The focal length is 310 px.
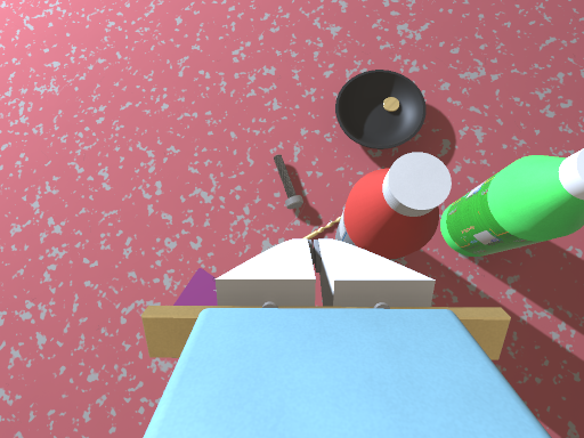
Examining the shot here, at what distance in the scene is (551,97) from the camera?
34.9cm

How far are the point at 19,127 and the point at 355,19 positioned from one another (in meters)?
0.447

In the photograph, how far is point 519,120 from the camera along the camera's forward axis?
0.345 m

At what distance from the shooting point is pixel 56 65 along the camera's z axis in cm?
41.0

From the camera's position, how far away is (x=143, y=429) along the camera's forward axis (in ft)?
0.969

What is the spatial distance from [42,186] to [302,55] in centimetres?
35.3

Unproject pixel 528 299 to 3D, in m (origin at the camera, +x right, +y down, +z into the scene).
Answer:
(0.230, 0.078, 0.299)

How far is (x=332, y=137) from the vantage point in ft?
1.168

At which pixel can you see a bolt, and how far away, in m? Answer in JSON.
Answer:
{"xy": [288, 184], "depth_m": 0.332}

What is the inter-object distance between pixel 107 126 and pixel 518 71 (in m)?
0.496

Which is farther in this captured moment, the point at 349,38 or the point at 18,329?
the point at 349,38

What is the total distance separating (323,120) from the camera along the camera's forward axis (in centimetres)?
36.2

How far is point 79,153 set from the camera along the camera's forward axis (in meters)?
0.375

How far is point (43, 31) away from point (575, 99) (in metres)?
0.678

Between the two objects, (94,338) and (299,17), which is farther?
(299,17)

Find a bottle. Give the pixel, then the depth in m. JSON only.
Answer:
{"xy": [405, 194], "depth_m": 0.149}

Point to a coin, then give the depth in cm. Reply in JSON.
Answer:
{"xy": [391, 104], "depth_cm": 35.1}

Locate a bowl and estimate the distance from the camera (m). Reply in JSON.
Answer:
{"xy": [372, 114], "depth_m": 0.355}

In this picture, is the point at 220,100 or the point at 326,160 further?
the point at 220,100

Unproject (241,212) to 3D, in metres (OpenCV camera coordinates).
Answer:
(-0.056, -0.007, 0.342)

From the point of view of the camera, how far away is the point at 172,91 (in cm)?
38.7
